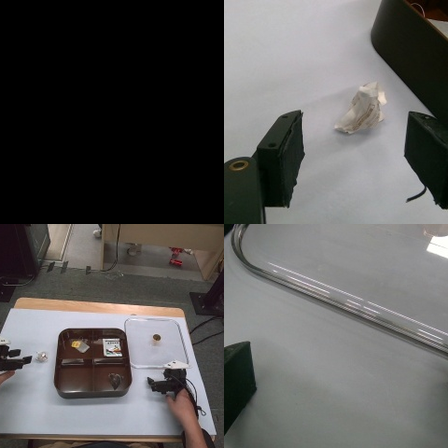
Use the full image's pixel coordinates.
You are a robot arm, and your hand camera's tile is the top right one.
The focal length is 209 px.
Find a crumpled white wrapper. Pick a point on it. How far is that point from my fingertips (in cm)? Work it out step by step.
Where the fingertips would meet: at (354, 129), depth ~ 11.4 cm
Crumpled white wrapper: at (363, 108), depth ~ 15.4 cm
Forward = object depth - fingertip depth = 15.4 - 11.4 = 4.0 cm
Right of the fingertips ~ 1.1 cm
Down from the fingertips ~ -1.3 cm
Straight-line distance = sqrt(forward**2 + right**2 + down**2) = sqrt(4.0**2 + 1.1**2 + (-1.3)**2) = 4.3 cm
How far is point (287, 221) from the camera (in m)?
0.139
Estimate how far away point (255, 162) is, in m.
0.068
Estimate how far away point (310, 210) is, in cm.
14.3
